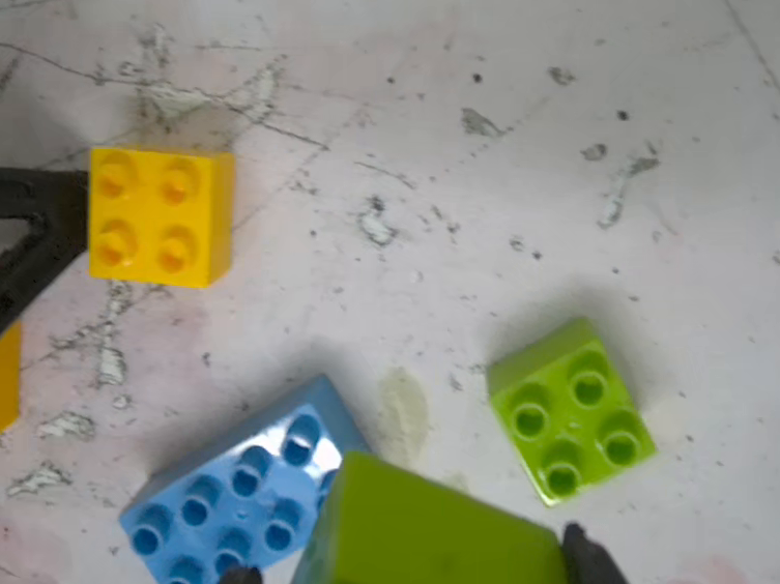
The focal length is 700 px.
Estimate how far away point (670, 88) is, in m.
0.18
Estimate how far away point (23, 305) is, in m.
0.17
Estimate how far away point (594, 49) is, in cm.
18.1
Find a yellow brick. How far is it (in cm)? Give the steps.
Location: (157, 226)
Edges: (157, 282), (163, 152)
Apparent span = √((163 - 157)² + (282 - 152)²) = 130 px
True span ≈ 3.0 cm
Distance = focal length × true span / apparent span = 700 × 3.0 / 130 = 16.2 cm
